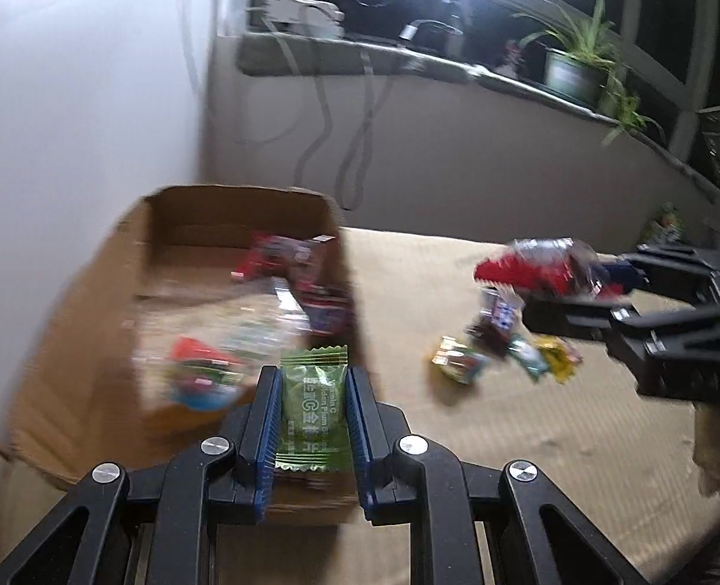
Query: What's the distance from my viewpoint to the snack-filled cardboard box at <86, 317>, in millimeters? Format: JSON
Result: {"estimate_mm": 175}
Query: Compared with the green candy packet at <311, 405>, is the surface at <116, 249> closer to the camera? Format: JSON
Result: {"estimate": false}
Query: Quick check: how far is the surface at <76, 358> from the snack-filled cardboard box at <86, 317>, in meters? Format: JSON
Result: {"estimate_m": 0.028}
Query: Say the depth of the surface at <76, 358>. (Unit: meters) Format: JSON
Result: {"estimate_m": 0.160}
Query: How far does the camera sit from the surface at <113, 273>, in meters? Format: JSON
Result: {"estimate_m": 0.214}
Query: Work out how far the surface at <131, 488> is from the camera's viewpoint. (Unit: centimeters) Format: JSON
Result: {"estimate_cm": 5.9}
